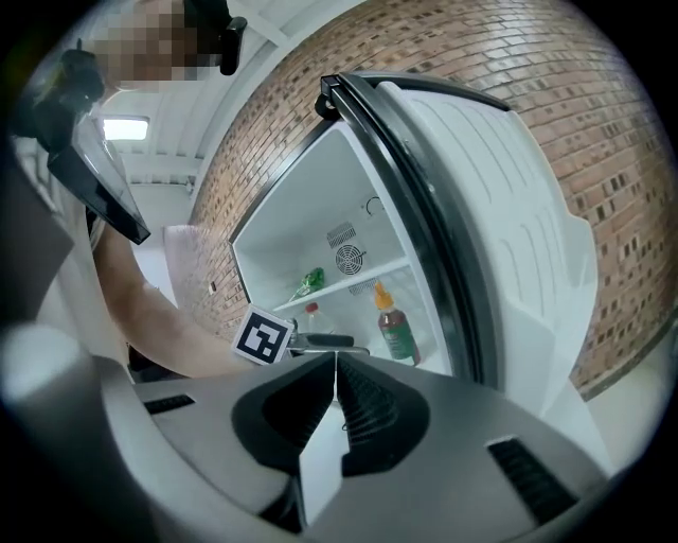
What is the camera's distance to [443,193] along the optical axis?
10.0 cm

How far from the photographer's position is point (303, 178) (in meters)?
0.24

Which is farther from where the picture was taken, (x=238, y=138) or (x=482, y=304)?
(x=238, y=138)

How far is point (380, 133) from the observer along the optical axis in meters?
0.11

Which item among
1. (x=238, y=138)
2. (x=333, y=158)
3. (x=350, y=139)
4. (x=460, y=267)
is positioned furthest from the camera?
(x=238, y=138)

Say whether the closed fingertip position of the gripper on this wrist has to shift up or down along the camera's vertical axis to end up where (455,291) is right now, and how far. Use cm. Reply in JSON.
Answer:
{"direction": "up", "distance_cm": 3.7}

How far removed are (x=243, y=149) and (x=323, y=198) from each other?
3.293ft

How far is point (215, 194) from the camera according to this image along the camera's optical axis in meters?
1.08

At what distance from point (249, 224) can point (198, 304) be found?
2.60m

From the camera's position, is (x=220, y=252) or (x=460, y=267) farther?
(x=220, y=252)

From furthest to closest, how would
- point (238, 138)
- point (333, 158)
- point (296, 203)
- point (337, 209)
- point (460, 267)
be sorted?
1. point (238, 138)
2. point (337, 209)
3. point (296, 203)
4. point (333, 158)
5. point (460, 267)

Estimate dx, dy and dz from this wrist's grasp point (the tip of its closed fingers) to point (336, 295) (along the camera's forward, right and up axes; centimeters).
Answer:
(36.8, 0.5, -2.3)

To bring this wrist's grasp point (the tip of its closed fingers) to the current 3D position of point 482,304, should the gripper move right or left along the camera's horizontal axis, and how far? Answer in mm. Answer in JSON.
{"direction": "right", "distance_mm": 121}

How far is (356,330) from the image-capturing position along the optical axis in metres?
0.46

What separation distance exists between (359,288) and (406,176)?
350mm

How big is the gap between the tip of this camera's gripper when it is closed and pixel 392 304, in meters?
0.21

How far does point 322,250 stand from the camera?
46.9cm

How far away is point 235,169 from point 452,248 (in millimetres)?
1296

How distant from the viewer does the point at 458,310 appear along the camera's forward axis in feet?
0.35

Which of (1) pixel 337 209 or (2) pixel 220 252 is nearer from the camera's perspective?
(1) pixel 337 209

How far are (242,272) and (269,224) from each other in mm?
142

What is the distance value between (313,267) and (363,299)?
0.19 m

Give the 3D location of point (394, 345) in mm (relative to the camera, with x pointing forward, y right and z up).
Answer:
(273, 108, -140)

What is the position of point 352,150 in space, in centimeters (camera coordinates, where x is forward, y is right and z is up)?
(20.6, 2.3, 18.0)

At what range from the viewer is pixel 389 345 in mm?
282

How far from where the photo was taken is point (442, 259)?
0.347 ft

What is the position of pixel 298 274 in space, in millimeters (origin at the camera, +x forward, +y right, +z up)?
(494, -122, -13)
